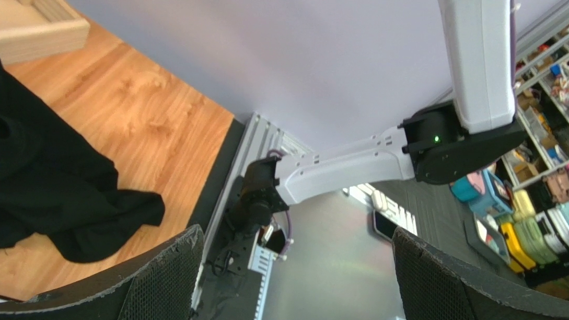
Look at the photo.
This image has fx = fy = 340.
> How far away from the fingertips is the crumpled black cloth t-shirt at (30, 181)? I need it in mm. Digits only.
382
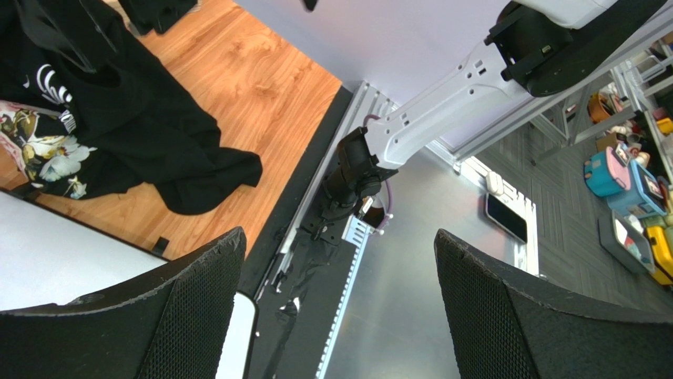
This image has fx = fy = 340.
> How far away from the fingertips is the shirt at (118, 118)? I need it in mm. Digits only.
356
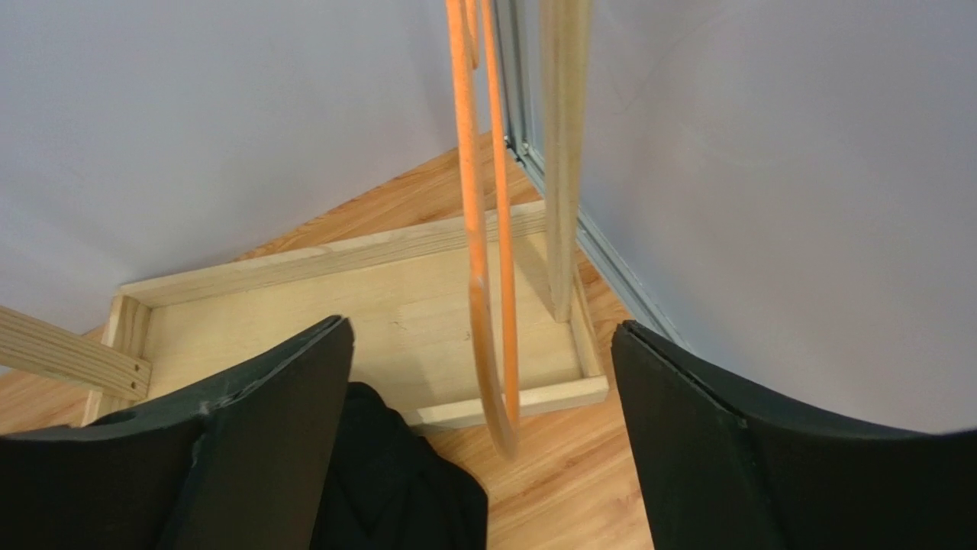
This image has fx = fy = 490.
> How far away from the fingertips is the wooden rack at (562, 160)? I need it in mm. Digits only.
199
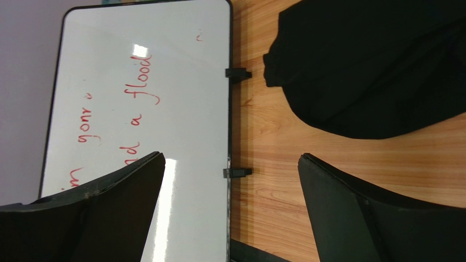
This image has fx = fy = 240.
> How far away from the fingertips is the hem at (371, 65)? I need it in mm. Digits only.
173
